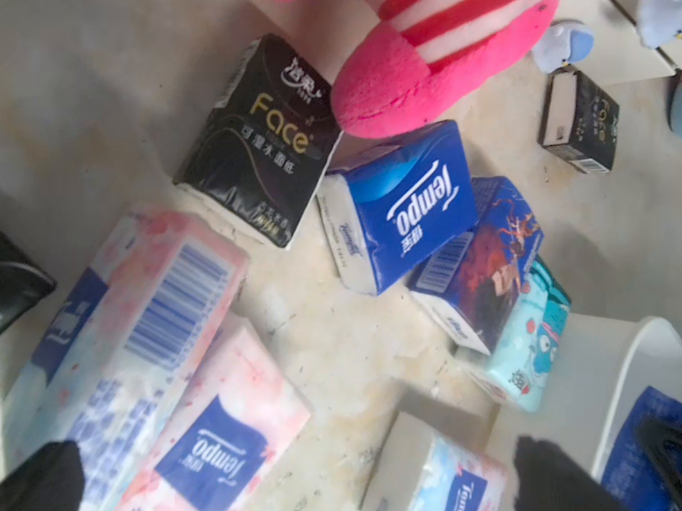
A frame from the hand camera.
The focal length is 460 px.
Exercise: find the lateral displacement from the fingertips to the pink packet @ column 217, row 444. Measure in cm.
left 3
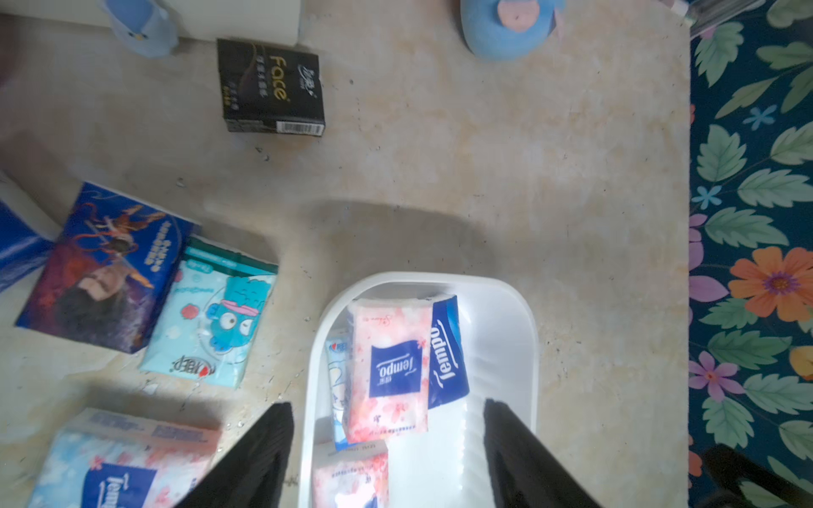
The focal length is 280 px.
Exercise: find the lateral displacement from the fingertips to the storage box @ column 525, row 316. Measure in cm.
right 9
